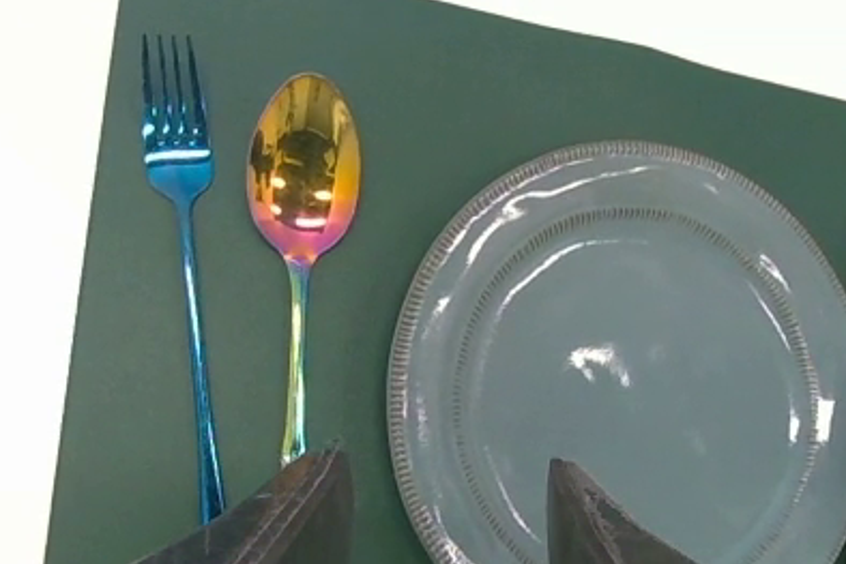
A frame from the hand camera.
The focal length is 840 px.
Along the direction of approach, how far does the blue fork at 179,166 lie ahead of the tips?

Around 17.6 centimetres

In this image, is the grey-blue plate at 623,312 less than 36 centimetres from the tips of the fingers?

Yep

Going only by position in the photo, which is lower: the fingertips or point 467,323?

The fingertips

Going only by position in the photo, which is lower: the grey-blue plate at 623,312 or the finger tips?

The finger tips

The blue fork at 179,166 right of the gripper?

Nope

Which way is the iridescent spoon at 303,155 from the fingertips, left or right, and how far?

6.0 centimetres to the left

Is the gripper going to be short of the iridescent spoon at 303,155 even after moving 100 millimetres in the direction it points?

Yep

